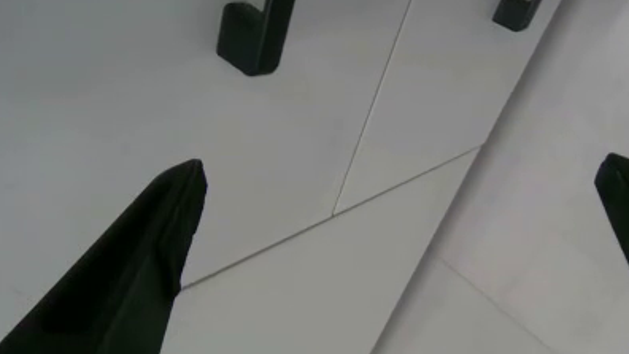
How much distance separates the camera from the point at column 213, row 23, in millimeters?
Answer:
185 mm
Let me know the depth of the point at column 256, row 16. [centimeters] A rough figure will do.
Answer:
18 cm
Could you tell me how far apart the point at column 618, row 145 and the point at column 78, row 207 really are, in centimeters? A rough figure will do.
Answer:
50 cm
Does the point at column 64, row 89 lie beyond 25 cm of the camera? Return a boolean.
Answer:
false
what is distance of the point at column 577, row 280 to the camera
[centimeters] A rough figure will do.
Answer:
57 cm
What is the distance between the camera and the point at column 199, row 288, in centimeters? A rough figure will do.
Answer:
28 cm
